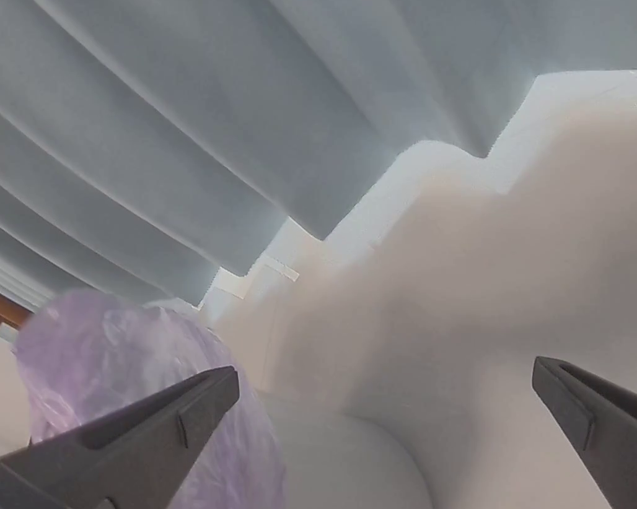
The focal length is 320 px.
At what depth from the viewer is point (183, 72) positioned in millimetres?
258

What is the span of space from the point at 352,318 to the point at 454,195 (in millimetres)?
172

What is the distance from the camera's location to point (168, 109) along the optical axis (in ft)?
0.878

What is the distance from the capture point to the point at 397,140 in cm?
36.4

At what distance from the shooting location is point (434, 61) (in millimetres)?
216

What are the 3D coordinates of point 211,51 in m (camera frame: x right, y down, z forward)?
(-0.106, -0.180, 0.259)

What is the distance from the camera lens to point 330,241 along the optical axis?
441 mm

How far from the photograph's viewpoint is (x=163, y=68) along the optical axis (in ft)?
0.819

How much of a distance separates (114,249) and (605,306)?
0.657 m

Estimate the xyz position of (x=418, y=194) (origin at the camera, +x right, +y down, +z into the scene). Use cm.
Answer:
(11.5, -7.0, 35.4)

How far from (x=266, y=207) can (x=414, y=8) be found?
35.1 cm

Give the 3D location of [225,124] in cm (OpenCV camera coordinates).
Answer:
(-9.4, -12.2, 29.5)

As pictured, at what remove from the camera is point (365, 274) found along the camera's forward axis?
362 millimetres

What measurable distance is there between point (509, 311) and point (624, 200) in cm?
13.1

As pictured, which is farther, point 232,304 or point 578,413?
point 232,304

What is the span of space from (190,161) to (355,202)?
0.229 m

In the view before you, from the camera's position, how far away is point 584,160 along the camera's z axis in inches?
8.34

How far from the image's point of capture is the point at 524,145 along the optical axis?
269mm

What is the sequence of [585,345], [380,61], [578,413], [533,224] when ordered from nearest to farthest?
[578,413], [585,345], [533,224], [380,61]

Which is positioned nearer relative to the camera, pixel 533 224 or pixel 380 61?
pixel 533 224

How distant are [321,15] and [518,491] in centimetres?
41.5

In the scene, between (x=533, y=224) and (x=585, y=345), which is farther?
(x=533, y=224)

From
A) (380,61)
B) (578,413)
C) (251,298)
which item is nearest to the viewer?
(578,413)
